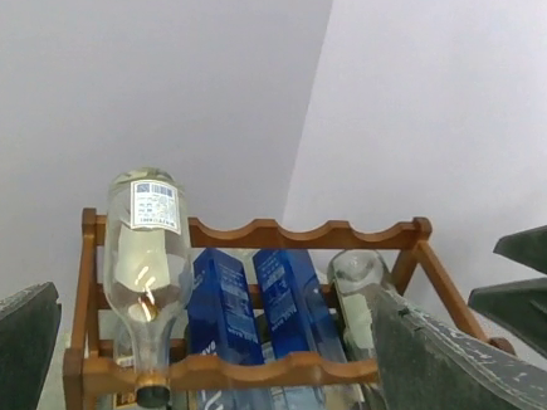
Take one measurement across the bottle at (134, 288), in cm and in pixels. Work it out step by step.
Real size ≈ 8.5 cm
Edge pixels: (103, 288), (190, 288)
Apparent size = 190 − 103 = 87 px
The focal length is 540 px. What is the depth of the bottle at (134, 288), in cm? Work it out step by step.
Depth = focal length × real size / apparent size = 540 × 8.5 / 87 = 52.8 cm
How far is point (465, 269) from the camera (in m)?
0.824
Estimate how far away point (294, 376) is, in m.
0.507
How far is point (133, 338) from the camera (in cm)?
50.1
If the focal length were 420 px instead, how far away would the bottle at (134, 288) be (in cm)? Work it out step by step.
Depth = focal length × real size / apparent size = 420 × 8.5 / 87 = 41.0 cm
